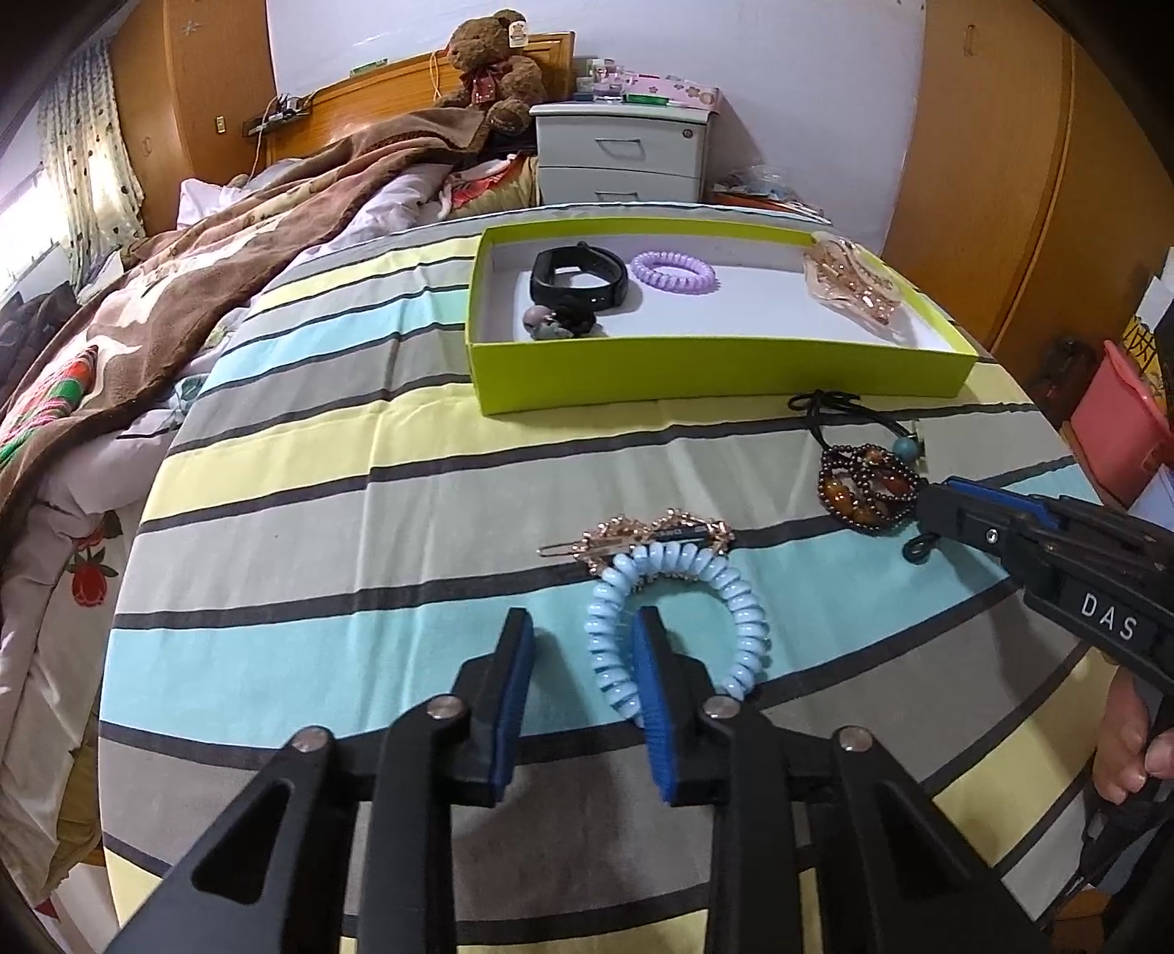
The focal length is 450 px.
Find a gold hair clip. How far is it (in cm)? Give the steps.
Location: (617, 534)
Endpoints: (541, 556), (727, 525)
Size in pixels = sqrt((727 - 541)**2 + (556 - 525)**2) = 189 px
Real size ~ 6.1 cm
Depth = focal length * real size / size in pixels = 450 * 6.1 / 189 = 14.5 cm
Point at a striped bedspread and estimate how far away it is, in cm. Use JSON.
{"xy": [340, 531], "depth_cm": 14.6}
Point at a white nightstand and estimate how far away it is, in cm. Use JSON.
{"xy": [596, 150], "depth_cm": 78.8}
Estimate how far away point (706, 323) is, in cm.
22.0
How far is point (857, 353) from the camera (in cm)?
16.7
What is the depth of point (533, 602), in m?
0.132
